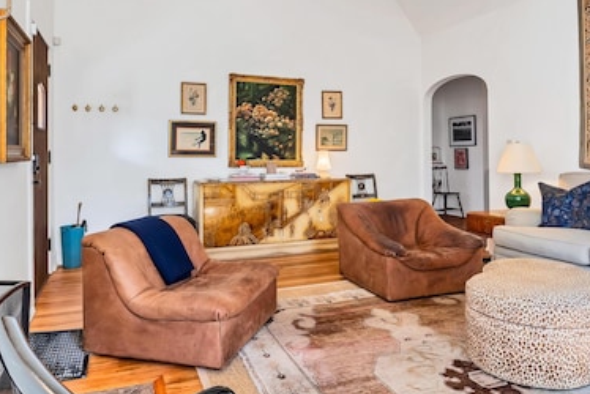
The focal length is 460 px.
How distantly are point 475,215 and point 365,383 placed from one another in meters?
3.00

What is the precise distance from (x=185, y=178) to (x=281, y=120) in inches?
55.4

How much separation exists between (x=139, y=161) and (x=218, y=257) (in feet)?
4.64

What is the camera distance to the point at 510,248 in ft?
13.0

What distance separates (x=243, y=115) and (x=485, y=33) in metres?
3.08

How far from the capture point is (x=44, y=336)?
294cm

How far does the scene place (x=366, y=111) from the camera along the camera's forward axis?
6.22m

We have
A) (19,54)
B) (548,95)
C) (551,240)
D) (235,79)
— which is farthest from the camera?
(235,79)

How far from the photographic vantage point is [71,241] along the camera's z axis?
4.68 metres

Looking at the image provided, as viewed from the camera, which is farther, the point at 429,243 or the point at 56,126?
the point at 56,126

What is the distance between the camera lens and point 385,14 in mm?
6210

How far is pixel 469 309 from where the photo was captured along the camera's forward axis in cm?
249

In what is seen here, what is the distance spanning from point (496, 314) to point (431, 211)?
75.1 inches

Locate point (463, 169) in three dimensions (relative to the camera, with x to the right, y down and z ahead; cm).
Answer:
(304, -53, 825)

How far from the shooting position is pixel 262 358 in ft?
8.52

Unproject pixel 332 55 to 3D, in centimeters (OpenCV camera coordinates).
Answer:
(50, -192, 599)

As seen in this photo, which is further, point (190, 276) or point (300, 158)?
point (300, 158)

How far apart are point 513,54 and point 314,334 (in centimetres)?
394

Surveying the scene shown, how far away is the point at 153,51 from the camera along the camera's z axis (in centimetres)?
512

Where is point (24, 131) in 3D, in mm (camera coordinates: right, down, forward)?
(-1665, -411, 2777)

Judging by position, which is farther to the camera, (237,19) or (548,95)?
(237,19)

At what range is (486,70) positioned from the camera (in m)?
5.35

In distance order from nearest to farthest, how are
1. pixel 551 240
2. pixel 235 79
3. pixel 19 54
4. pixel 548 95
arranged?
pixel 19 54 < pixel 551 240 < pixel 548 95 < pixel 235 79
